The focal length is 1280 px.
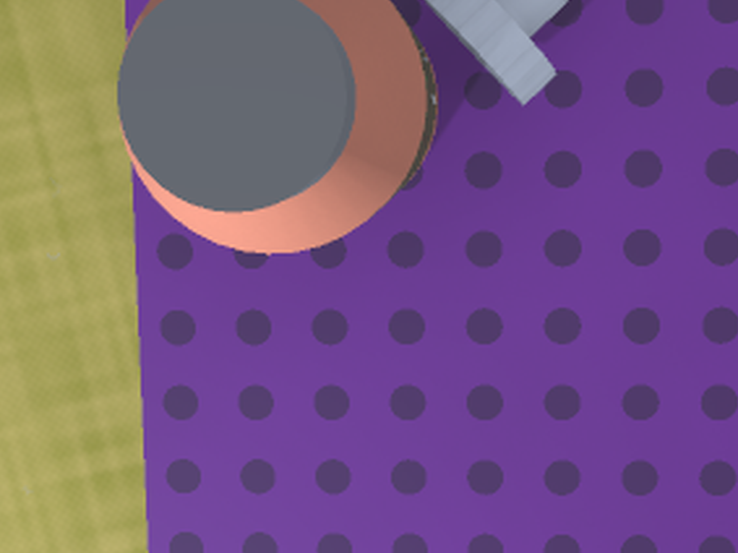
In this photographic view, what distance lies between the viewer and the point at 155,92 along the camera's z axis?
0.546ft

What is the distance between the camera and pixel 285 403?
10.70 inches

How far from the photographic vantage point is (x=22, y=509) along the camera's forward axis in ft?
0.92

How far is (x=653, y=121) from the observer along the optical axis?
25.8 cm

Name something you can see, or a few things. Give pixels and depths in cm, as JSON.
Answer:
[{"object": "bottle", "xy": [275, 97], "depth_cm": 16.5}, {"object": "bolt", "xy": [522, 1], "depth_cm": 23.8}]
